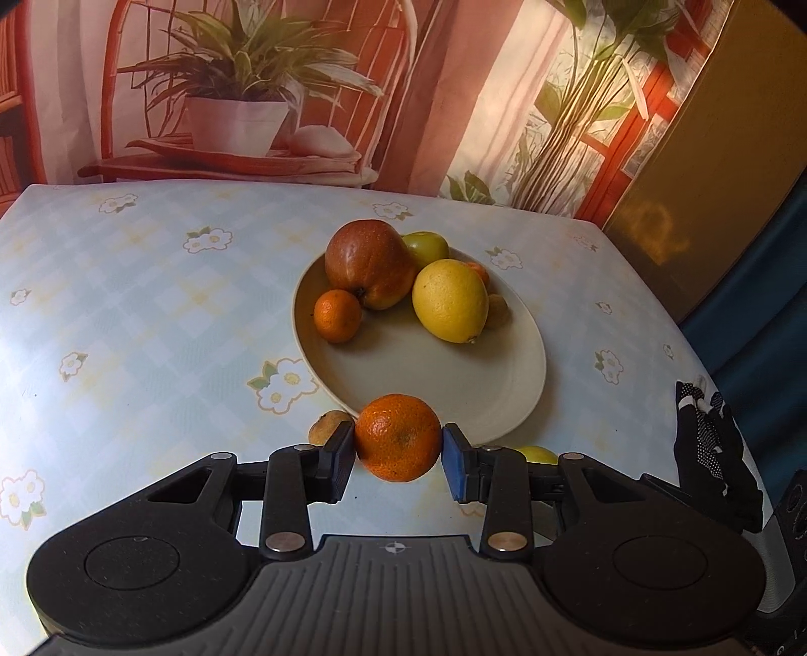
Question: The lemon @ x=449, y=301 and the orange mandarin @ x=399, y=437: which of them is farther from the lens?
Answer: The lemon is further away.

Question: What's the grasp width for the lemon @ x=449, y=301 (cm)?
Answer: Probably around 5 centimetres.

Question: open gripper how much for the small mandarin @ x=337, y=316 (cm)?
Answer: Looks like 3 centimetres.

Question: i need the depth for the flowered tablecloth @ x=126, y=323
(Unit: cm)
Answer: Somewhere near 23 centimetres.

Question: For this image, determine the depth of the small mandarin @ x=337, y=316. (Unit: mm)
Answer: That's 245 millimetres.

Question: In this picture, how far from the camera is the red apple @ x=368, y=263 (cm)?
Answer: It's roughly 26 centimetres from the lens.

